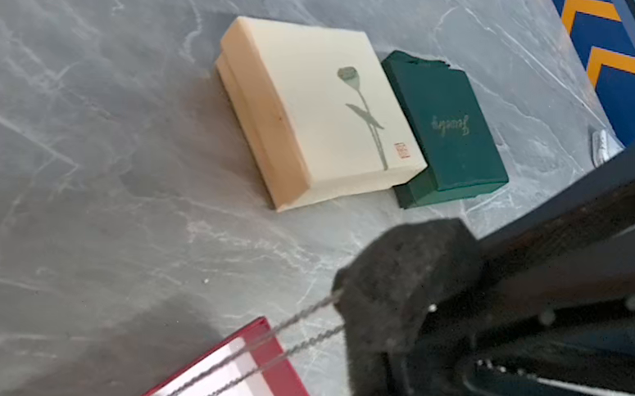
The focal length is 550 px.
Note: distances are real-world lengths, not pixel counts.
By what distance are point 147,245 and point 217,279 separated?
31mm

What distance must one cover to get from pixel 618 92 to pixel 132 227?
26.27 inches

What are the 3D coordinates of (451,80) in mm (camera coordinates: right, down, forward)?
(95, -77, 376)

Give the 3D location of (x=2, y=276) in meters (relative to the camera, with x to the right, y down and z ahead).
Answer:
(-0.103, 0.026, 0.220)

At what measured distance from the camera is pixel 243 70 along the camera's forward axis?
28.9cm

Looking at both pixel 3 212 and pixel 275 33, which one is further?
pixel 275 33

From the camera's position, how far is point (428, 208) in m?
0.363

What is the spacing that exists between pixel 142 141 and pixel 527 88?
392 mm

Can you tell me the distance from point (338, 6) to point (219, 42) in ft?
0.369

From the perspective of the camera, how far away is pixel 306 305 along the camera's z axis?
0.921 feet

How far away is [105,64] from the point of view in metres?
0.276

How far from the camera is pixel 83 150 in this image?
254mm

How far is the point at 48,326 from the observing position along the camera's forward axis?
22.0cm

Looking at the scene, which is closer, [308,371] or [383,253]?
[383,253]

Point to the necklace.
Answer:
[233, 381]

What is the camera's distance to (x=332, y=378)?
10.69 inches

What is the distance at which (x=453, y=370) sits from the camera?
0.102 metres

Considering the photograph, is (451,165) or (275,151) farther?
(451,165)
